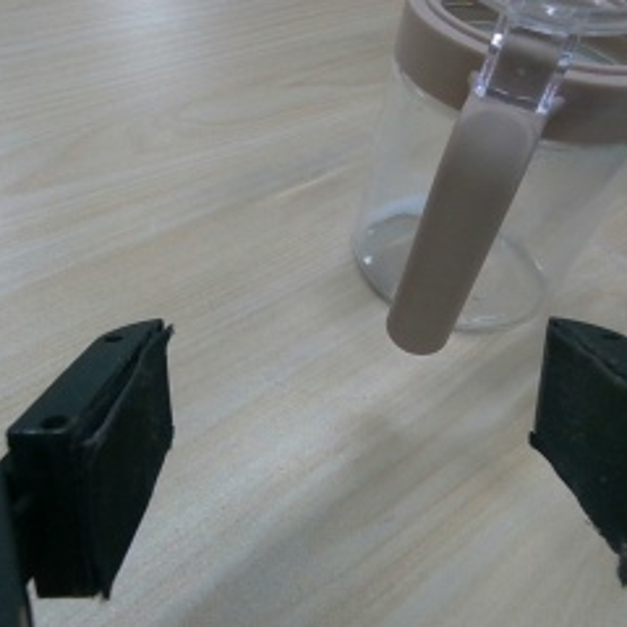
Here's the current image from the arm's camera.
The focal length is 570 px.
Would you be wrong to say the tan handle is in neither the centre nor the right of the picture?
Yes.
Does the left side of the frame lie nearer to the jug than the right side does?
No.
